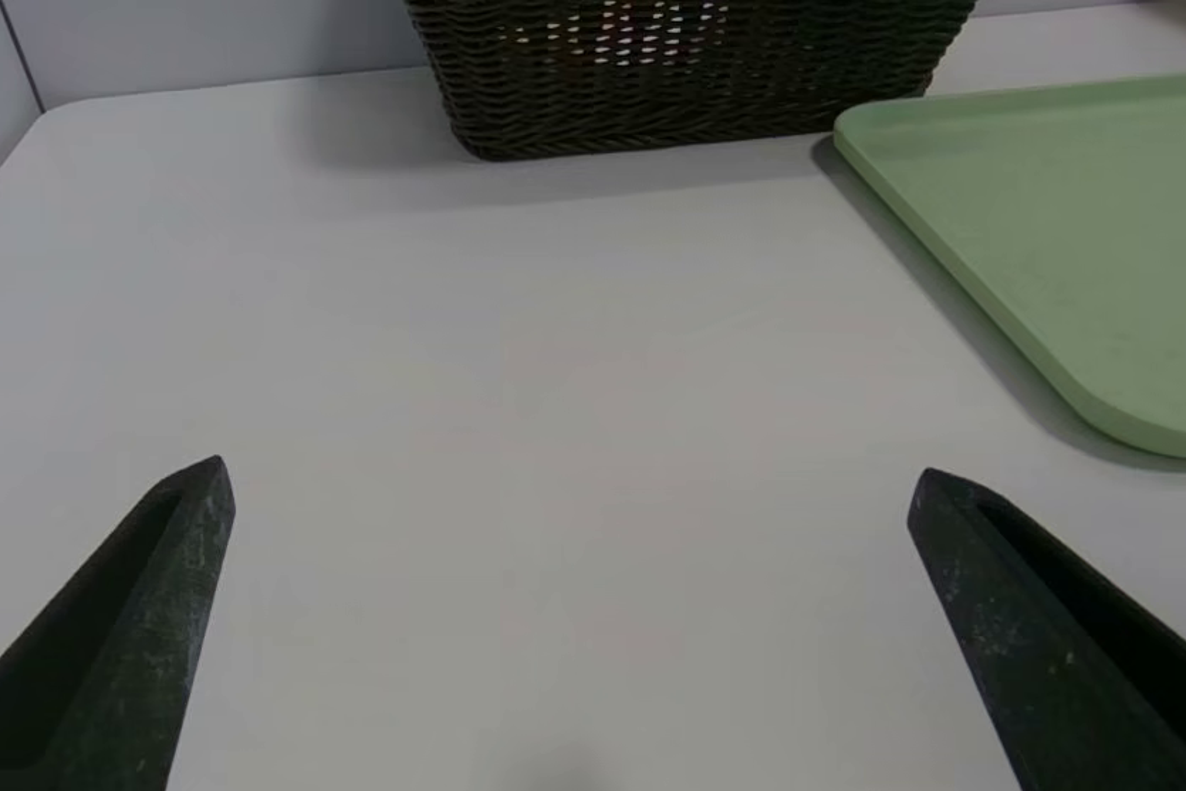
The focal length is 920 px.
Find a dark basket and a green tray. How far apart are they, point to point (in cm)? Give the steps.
Dark basket: at (573, 75), depth ≈ 41.3 cm
Green tray: at (1159, 215), depth ≈ 36.0 cm
Difference in the image plane ≈ 24.3 cm
Depth difference = 41.3 - 36.0 = 5.3 cm
Total distance = √(difference in the image plane² + depth difference²) = √(24.3² + 5.3²) = 24.9 cm
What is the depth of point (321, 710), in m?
0.221
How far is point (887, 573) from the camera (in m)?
0.240
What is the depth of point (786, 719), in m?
0.211
